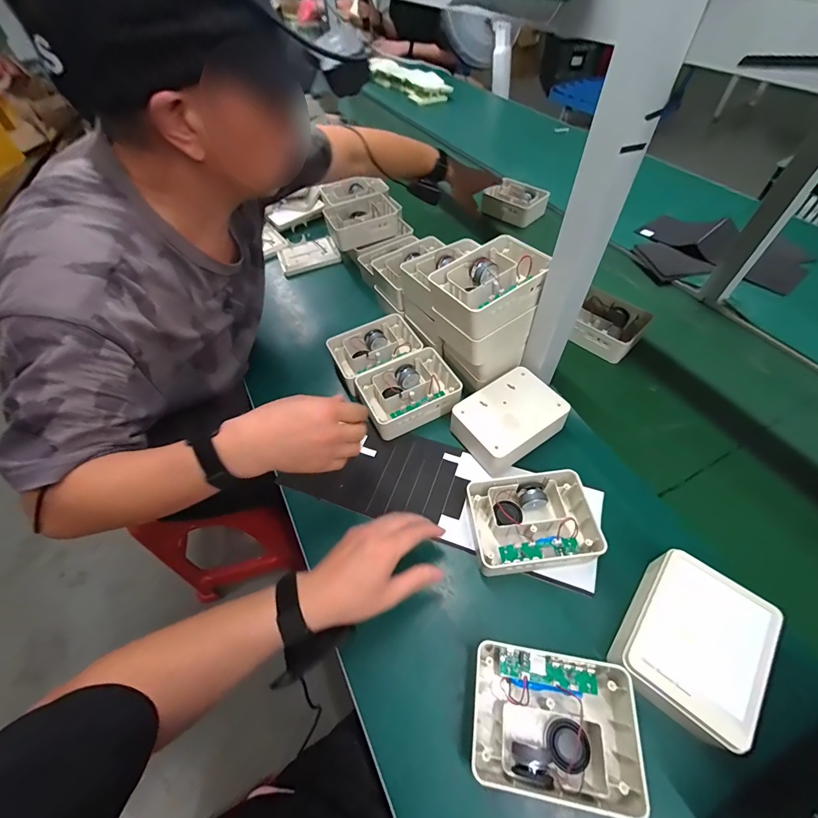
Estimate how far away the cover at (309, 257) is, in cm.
86.9
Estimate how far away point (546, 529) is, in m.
0.44
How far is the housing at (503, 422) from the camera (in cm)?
54.2
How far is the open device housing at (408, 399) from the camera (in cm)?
59.3
